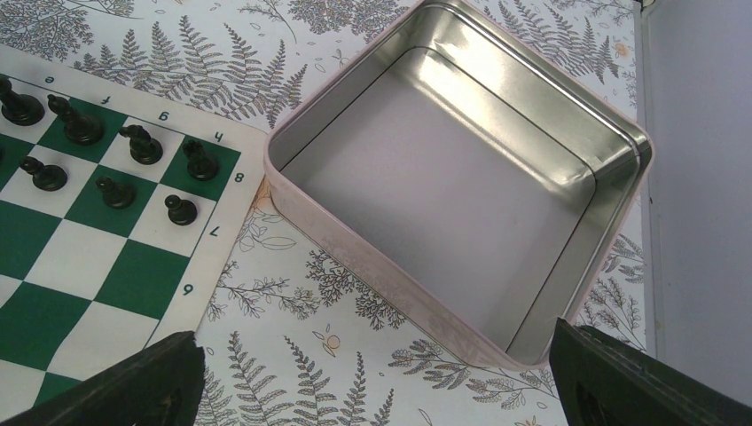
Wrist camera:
the board near [111, 272] left/right of gripper - Left.
the metal tin near [455, 168] distance (gripper tips) - 8 inches.
